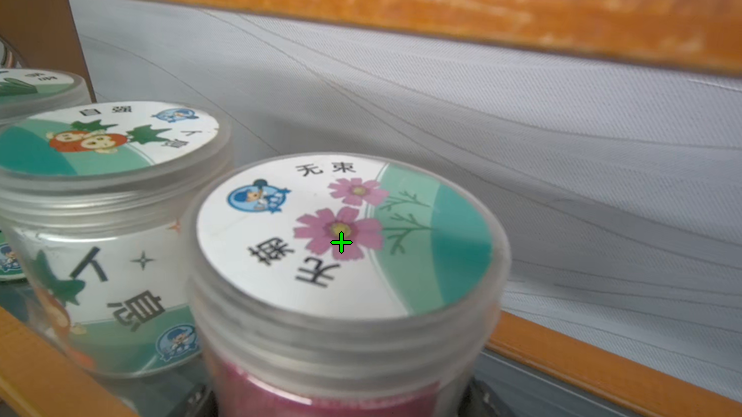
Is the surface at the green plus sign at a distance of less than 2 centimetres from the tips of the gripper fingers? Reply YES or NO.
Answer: NO.
